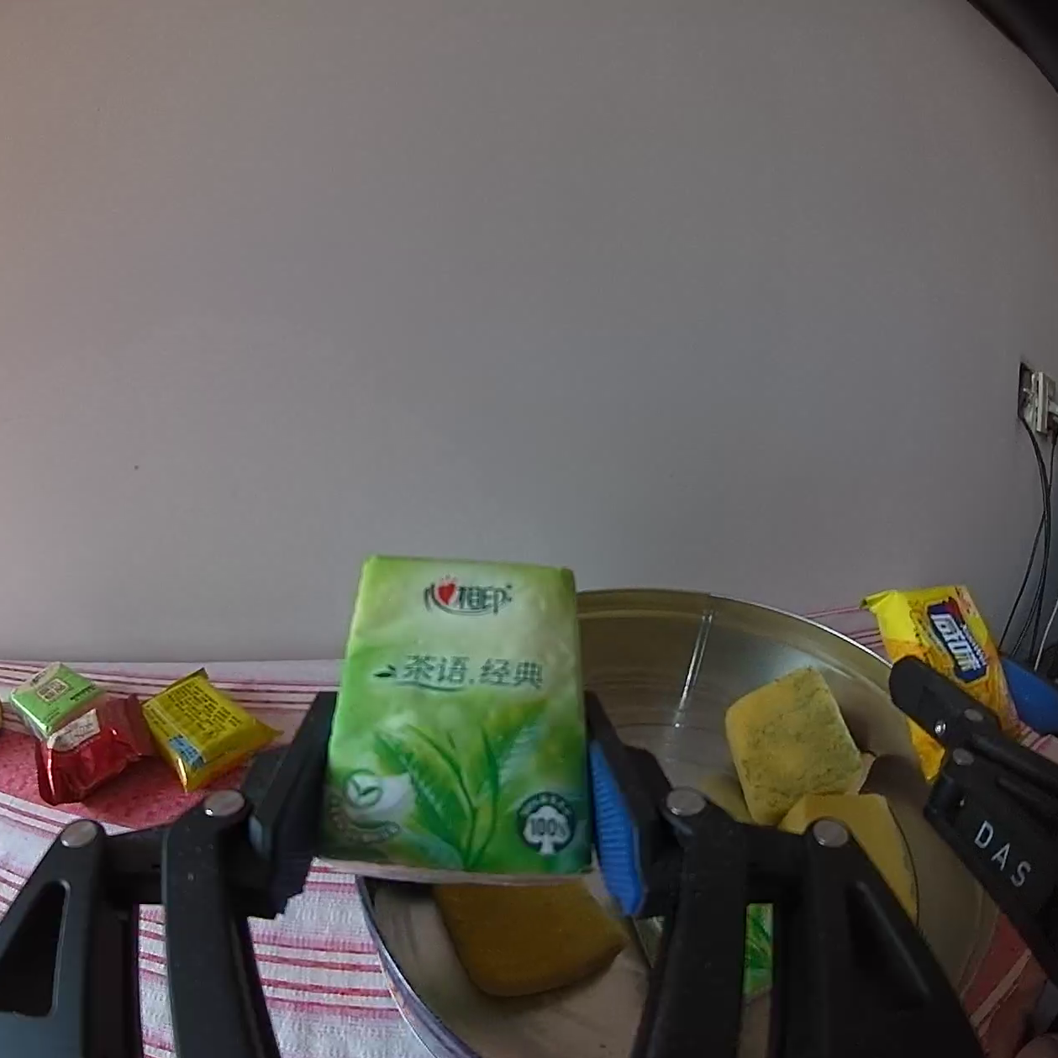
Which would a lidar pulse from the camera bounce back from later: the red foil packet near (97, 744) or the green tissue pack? the red foil packet
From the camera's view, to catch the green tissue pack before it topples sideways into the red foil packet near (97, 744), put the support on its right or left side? left
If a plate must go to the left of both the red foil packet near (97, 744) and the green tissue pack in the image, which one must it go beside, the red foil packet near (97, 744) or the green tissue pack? the red foil packet
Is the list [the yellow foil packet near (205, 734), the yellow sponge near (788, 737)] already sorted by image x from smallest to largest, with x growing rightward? yes
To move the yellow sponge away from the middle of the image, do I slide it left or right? right
